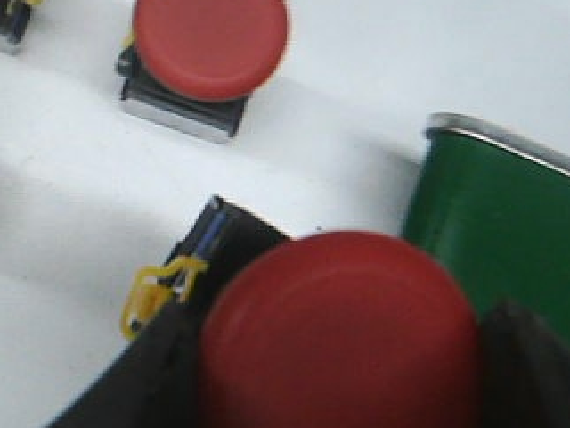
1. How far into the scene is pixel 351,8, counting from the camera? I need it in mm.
298 mm
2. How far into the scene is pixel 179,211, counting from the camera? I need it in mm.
282 mm
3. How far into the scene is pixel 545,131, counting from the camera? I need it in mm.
309 mm
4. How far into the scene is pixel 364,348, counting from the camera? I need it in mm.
114 mm
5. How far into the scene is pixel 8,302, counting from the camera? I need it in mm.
270 mm
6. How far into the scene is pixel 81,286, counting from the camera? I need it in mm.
274 mm
